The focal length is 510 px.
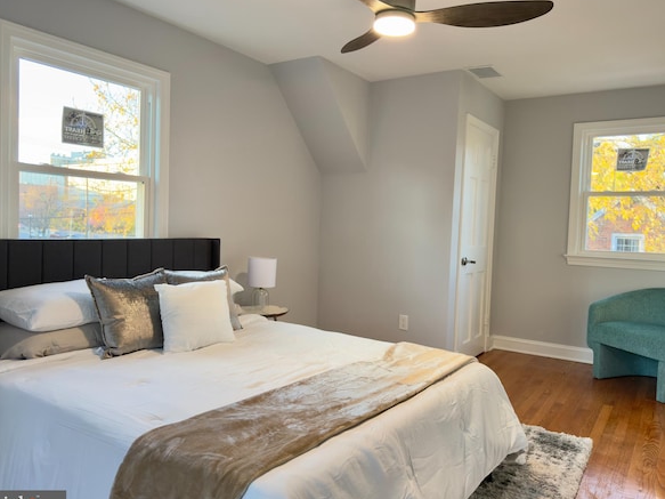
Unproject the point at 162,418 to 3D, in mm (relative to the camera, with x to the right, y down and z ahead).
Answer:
(-571, 567, 1734)

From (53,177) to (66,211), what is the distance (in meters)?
0.20

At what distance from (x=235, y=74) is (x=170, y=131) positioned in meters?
0.78

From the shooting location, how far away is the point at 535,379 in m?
4.19

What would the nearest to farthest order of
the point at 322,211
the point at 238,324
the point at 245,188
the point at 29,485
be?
the point at 29,485 < the point at 238,324 < the point at 245,188 < the point at 322,211

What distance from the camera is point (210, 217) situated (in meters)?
3.73

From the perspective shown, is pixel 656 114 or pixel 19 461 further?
pixel 656 114

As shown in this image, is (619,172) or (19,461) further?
(619,172)

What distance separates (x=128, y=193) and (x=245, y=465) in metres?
2.32

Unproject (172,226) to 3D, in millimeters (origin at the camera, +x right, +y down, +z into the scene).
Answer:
(-1072, -153, 3452)

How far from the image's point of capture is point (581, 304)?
4.75 meters

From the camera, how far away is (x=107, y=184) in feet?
10.3

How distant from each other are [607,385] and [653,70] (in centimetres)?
251

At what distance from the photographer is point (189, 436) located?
158 centimetres

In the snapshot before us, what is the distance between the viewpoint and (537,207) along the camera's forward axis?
4955 mm

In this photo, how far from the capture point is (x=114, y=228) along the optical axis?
3.19 metres

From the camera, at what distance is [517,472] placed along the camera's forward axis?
259 cm

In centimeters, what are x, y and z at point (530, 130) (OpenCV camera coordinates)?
(195, -116, 496)

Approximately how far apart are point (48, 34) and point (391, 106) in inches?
104

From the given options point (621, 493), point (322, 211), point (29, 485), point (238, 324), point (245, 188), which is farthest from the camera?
point (322, 211)

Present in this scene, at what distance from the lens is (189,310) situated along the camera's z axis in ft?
8.52

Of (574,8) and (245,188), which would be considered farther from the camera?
(245,188)

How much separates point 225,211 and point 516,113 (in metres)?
3.07
